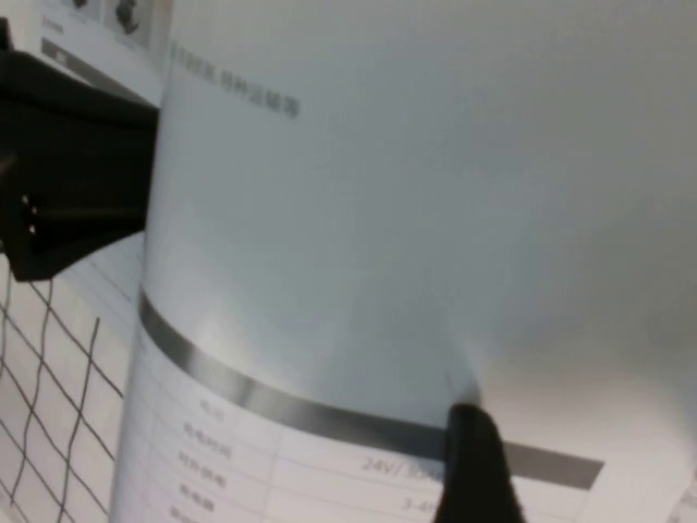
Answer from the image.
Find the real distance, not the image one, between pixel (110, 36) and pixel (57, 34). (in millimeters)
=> It comes to 47 millimeters.
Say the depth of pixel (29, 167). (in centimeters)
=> 19.6 centimeters, roughly.
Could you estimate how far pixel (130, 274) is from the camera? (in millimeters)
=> About 307 millimeters.
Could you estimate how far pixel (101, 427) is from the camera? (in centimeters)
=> About 35.6 centimeters.
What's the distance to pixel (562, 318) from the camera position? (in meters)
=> 0.116 meters, roughly.
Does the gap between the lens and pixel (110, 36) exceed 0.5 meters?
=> no
